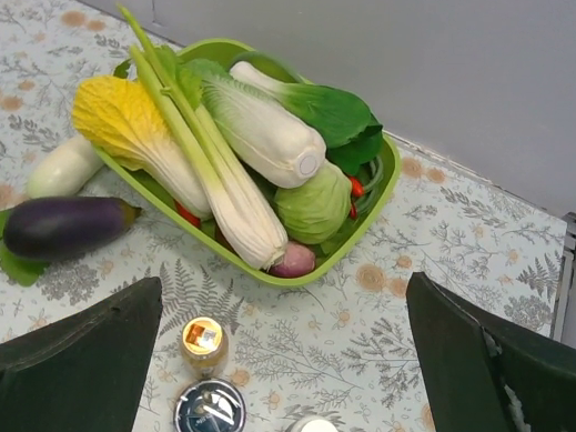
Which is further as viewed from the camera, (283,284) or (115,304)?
(283,284)

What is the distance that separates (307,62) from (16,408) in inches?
26.43

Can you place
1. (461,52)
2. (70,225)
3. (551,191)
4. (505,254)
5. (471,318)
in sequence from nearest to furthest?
1. (471,318)
2. (70,225)
3. (461,52)
4. (505,254)
5. (551,191)

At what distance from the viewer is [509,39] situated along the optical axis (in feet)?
1.72

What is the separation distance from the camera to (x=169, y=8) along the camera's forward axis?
716 mm

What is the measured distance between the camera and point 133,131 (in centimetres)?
48.7

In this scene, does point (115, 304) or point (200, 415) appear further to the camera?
point (200, 415)

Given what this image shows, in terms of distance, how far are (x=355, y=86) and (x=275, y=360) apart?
42.1 centimetres

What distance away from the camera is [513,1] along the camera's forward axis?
19.34 inches

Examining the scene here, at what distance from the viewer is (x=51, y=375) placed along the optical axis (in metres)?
0.08

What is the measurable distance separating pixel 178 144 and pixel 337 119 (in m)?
0.19

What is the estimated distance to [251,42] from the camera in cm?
69.7

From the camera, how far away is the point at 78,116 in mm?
487

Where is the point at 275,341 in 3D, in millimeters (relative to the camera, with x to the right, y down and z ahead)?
(-14, 149, 513)

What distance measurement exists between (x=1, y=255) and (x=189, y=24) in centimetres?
45.7

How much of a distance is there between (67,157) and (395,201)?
1.457ft

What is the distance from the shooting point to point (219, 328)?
0.42 metres

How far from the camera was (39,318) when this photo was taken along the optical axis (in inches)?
19.28

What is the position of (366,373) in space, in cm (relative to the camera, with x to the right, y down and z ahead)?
(9.3, 18.6, 50.8)

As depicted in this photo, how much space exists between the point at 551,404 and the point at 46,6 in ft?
2.96

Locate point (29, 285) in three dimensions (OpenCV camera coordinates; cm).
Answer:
(-30.4, 8.2, 50.6)

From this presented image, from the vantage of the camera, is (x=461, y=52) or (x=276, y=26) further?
(x=276, y=26)

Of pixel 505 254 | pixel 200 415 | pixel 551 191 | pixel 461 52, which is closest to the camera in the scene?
pixel 200 415
